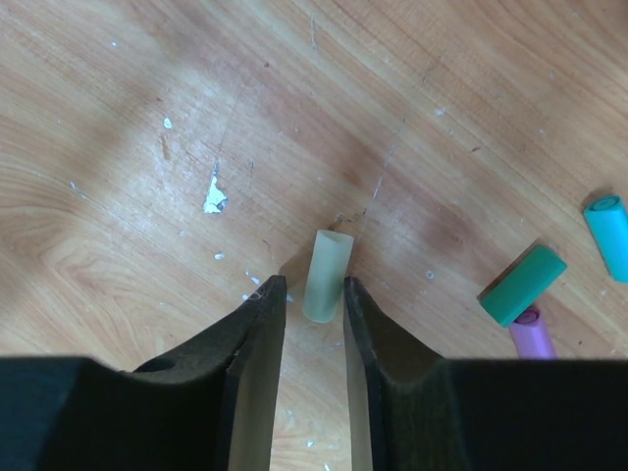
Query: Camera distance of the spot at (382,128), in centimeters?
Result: 13.8 cm from the camera.
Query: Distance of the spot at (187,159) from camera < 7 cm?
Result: no
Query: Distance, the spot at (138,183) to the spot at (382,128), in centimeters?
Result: Roughly 8.4 cm in a straight line.
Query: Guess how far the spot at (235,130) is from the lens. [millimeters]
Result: It's roughly 140 mm from the lens.
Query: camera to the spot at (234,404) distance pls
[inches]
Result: That's 2.9 in.
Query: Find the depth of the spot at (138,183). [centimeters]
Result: It's about 14.5 cm away.
